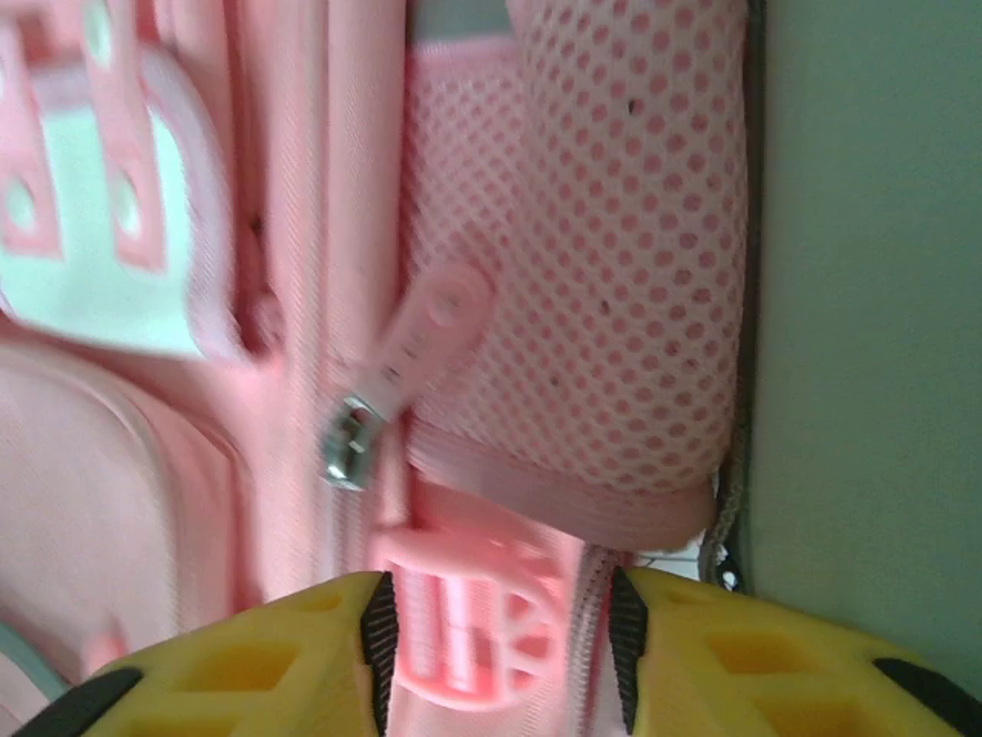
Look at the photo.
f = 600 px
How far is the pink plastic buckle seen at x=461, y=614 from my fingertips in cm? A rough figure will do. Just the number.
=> 2
